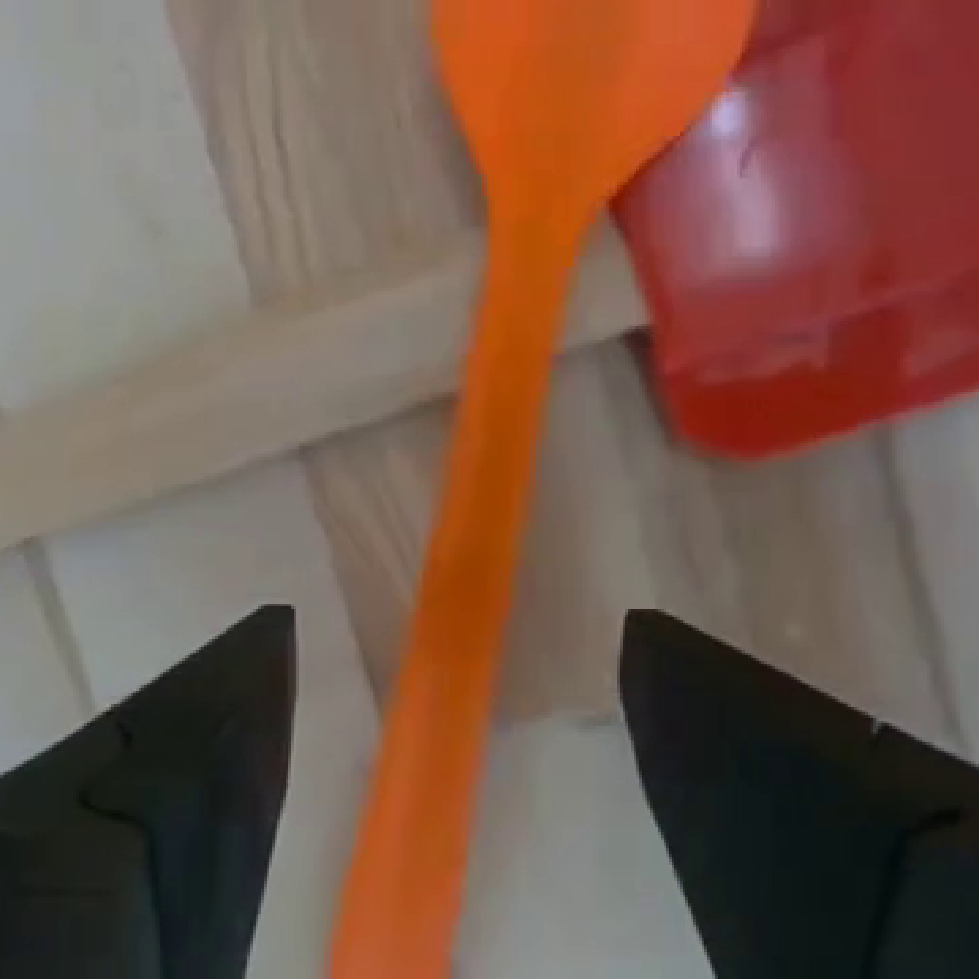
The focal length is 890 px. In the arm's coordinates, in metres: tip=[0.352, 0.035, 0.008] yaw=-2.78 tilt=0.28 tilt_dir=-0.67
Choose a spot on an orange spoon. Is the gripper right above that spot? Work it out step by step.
Orange spoon: at (580, 77)
Where the gripper would land: (472, 622)
Error right in the picture: about 0.012 m
Error up in the picture: about 0.067 m
Picture right, in the arm's axes = (cos(yaw), sin(yaw)) = (cos(-2.78), sin(-2.78)) = (-0.935, -0.354)
Picture up, in the arm's axes = (-sin(yaw), cos(yaw)) = (0.354, -0.935)
Move = error right * picture right + error up * picture up = 0.012 * (-0.935, -0.354) + 0.067 * (0.354, -0.935) = (0.012, -0.067) m
Target = tip + move = (0.352, 0.035) + (0.012, -0.067) = (0.364, -0.032) m
Distance to move = sqrt(0.012^2 + (-0.067)^2) = 0.068 m
Lined up (within 0.02 m)? 0.068 >= 0.02, so no
